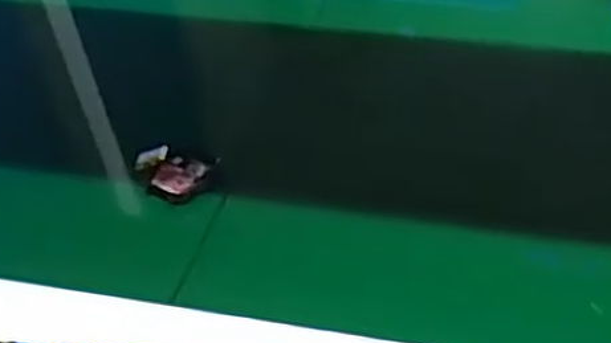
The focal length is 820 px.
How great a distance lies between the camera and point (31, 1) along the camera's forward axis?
0.884m

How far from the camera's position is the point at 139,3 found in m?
0.869

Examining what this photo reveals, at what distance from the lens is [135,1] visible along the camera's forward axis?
869 mm

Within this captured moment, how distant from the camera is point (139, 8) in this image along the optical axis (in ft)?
2.870

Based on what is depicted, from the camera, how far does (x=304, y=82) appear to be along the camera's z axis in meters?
0.917

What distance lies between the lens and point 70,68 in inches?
36.98

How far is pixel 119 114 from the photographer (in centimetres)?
98.1

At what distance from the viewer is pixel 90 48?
0.931 meters
